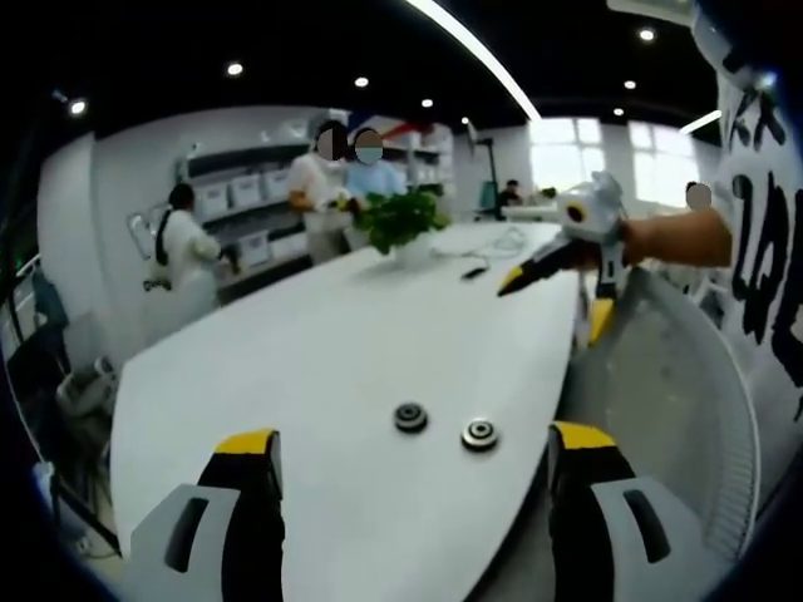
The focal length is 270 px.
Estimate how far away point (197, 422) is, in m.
0.33
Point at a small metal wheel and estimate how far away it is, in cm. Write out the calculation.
Location: (410, 417)
Edges: (394, 418), (427, 418)
Apparent span = 427 - 394 = 33 px
Physical span ≈ 4.0 cm
Distance from the camera = focal length × physical span / apparent span = 270 × 4.0 / 33 = 32.7 cm
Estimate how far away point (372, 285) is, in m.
0.88
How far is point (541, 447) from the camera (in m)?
0.25
